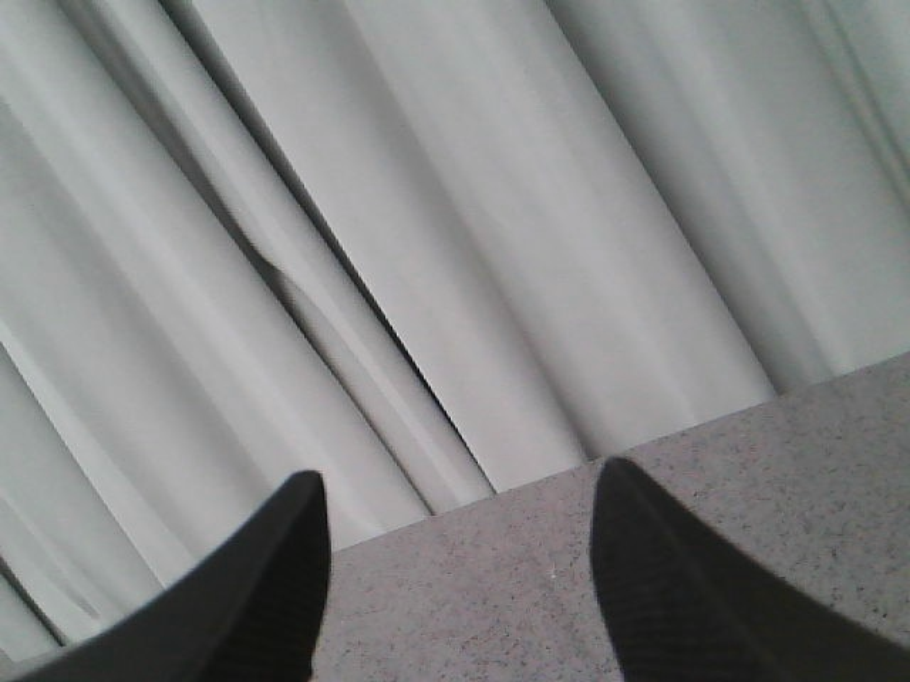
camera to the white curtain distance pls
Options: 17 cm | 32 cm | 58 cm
58 cm
